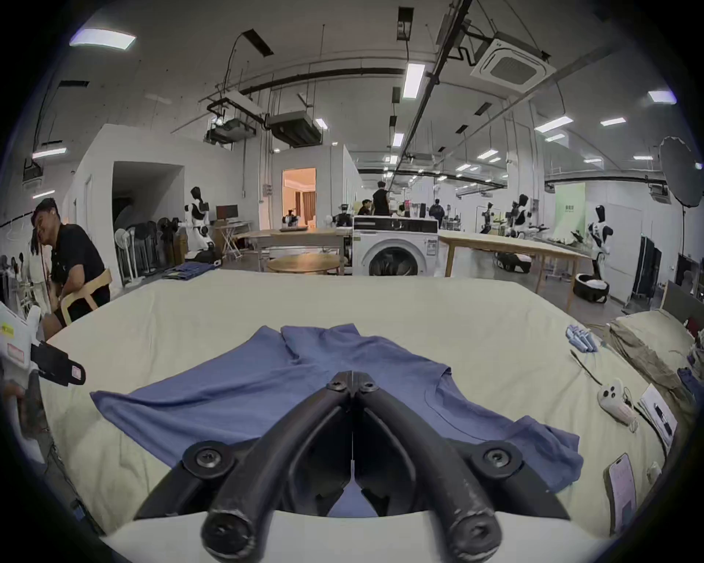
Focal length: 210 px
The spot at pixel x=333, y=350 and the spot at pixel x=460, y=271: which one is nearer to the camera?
spot at pixel x=333, y=350
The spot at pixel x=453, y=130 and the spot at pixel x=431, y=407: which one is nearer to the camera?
spot at pixel x=431, y=407
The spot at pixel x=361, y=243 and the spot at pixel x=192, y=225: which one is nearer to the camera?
spot at pixel x=361, y=243
